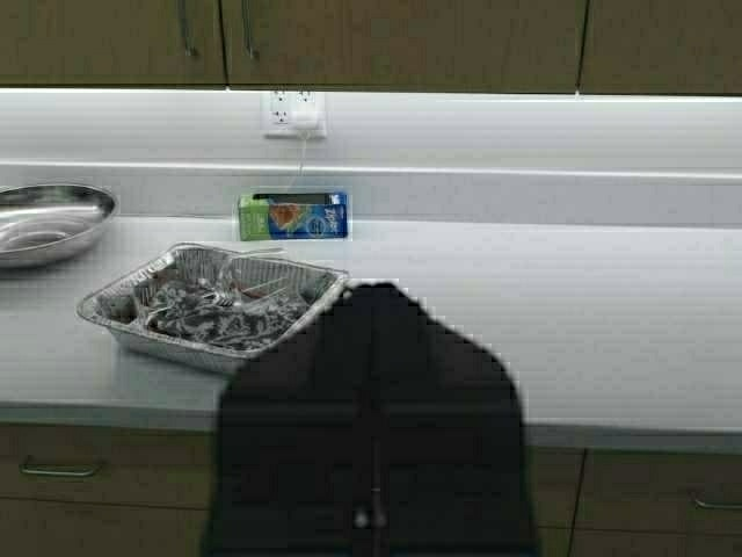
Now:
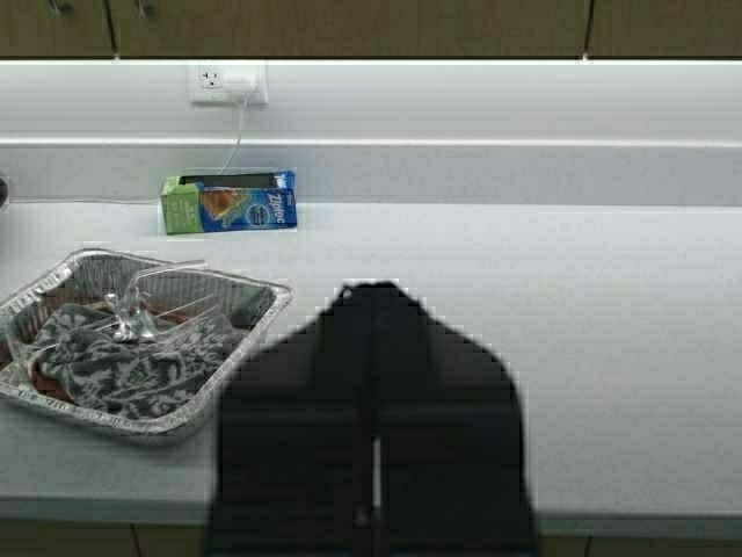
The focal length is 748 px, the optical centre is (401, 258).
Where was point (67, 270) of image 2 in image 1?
[170, 258]
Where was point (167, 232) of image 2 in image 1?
[241, 239]
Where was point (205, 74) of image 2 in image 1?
[276, 113]
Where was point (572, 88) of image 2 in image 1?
[573, 128]
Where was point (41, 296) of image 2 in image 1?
[152, 275]
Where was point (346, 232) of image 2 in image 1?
[387, 241]
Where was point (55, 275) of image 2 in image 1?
[161, 260]
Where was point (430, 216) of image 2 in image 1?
[457, 231]
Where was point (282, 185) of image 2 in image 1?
[336, 202]
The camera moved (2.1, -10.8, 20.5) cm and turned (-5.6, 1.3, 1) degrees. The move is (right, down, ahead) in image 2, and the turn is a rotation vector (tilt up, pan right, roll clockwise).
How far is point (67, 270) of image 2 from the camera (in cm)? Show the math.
Same point in image 1: (170, 258)
Lens distortion: small
Corrected for the turn = (170, 258) rotated by (5.6, -1.3, -1) degrees = (150, 189)
Shift in x = 150 - 67 = 83 px
Pixels from centre = 150 - 401 = -251 px
Depth = (focal length × move right - pixels from centre × move ahead) / shift = (748 × 2.1 - (-251) × 20.5) / 83 = (1570.8 - (-5145.5)) / 83 = 6716.3 / 83 = 80.9 cm
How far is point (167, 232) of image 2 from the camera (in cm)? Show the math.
Same point in image 1: (241, 239)
Lens distortion: small
Corrected for the turn = (241, 239) rotated by (5.6, -1.3, -1) degrees = (221, 168)
Shift in y = 168 - 232 = -64 px
Pixels from centre = 168 - 258 = -90 px
Depth = (focal length × move down - pixels from centre × move ahead) / shift = (748 × (-10.8) - (-90) × 20.5) / (-64) = (-8078.4 - (-1845)) / (-64) = -6233.4 / (-64) = 97.4 cm
